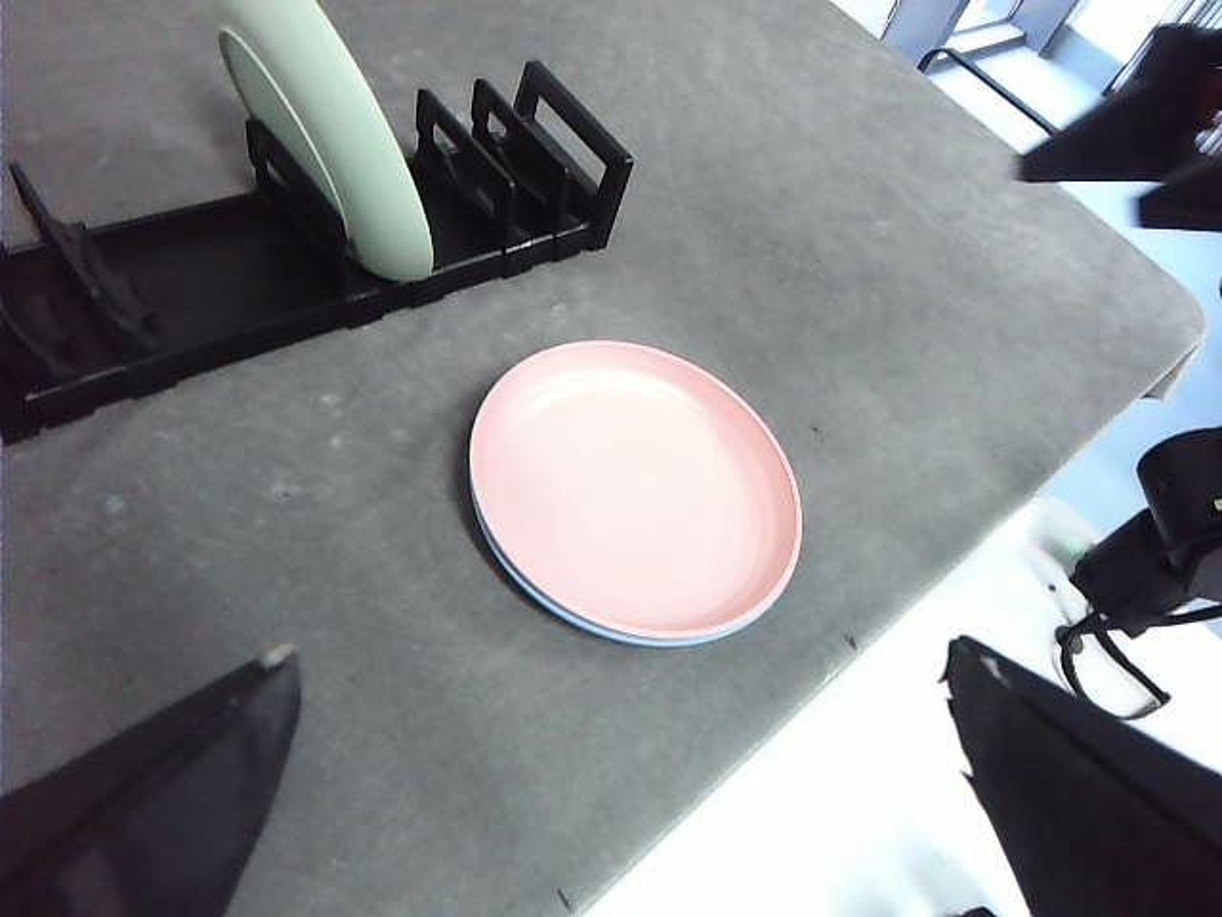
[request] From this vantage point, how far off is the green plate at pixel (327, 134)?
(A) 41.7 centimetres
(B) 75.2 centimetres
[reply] (A)
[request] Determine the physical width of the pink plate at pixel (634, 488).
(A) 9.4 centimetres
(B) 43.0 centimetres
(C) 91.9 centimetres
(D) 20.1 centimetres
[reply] (D)
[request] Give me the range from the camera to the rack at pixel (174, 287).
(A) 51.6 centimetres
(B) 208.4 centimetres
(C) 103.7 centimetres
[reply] (A)
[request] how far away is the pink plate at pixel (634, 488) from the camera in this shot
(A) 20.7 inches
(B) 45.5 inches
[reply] (A)
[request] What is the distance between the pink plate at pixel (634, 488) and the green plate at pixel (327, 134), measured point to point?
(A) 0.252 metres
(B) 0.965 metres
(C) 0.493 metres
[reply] (A)
